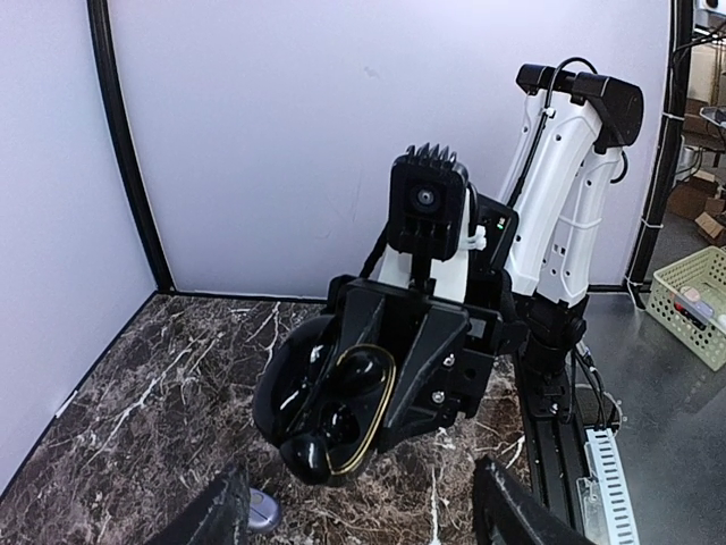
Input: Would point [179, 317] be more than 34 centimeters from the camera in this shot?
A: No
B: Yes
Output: B: Yes
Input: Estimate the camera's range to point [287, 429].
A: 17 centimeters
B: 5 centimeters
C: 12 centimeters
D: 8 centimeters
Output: C: 12 centimeters
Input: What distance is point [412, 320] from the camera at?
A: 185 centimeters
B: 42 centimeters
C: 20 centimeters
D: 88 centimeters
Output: C: 20 centimeters
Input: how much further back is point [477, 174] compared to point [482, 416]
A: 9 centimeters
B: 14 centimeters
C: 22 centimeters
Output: B: 14 centimeters
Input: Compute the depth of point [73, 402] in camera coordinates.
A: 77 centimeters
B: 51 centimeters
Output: B: 51 centimeters
